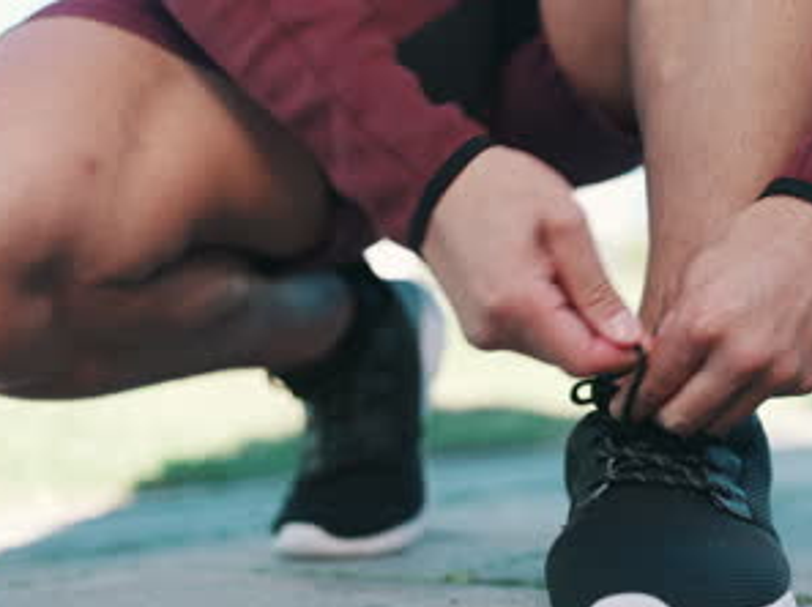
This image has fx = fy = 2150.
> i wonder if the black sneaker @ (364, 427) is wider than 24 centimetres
No.
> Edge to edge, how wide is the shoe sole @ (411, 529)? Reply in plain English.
In reality, the shoe sole @ (411, 529) is 9 centimetres wide.
